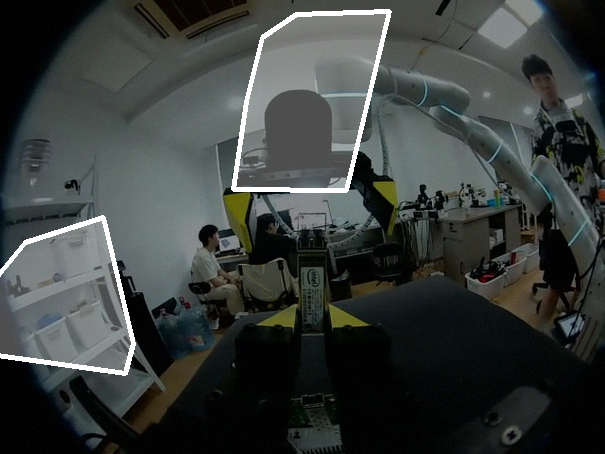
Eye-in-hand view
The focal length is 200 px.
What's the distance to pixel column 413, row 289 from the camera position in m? approx. 0.51 m
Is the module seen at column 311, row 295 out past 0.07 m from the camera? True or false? true
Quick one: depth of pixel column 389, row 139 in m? approx. 2.75 m
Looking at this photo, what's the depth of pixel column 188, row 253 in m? approx. 2.37 m
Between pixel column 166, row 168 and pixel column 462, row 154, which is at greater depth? pixel column 462, row 154
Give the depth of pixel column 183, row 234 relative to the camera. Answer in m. approx. 2.34 m
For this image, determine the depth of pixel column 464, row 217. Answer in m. approx. 1.46 m
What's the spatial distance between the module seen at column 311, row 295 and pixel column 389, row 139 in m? approx. 3.28 m
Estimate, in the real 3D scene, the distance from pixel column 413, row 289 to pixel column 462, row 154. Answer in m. approx. 3.41 m
